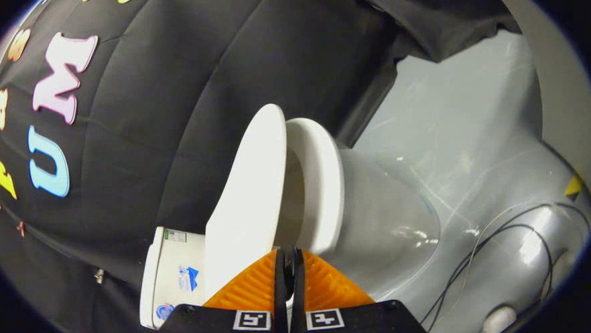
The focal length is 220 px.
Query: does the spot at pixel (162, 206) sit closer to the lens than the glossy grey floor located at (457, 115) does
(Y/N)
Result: N
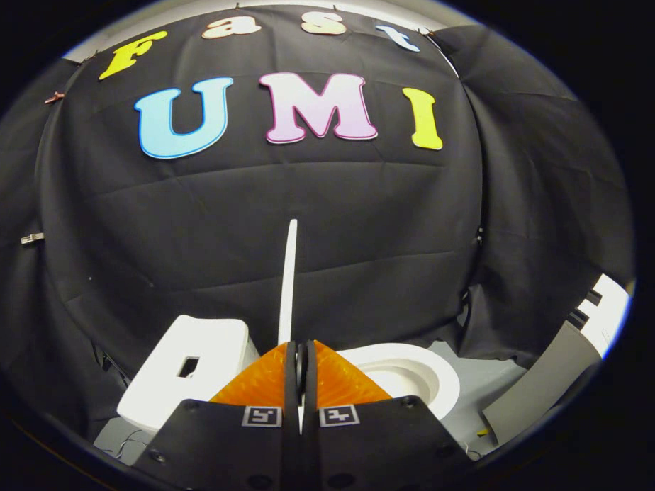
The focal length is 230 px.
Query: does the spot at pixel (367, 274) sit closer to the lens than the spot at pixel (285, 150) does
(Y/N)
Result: N
